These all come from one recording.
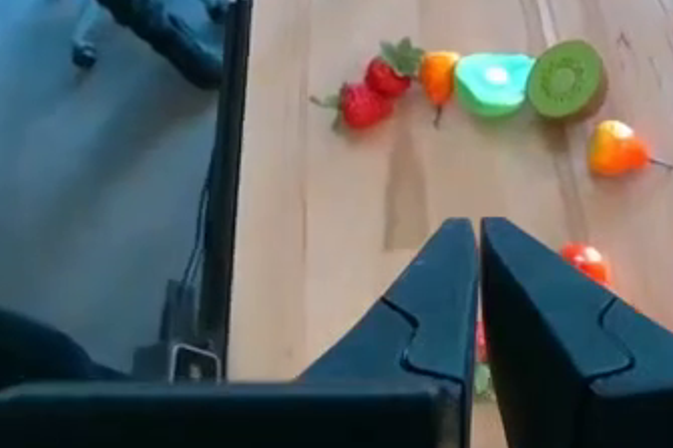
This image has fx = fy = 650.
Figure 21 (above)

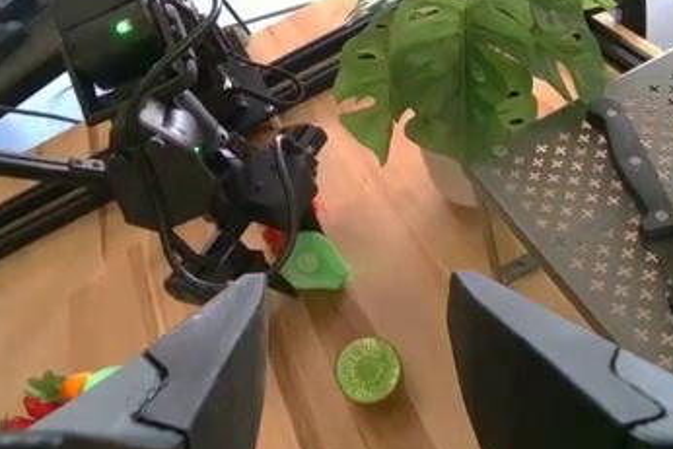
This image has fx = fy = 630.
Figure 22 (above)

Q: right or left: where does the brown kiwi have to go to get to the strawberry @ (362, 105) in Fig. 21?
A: left
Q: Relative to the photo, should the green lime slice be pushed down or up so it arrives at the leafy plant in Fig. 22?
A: up
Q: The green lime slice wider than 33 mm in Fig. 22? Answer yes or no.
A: yes
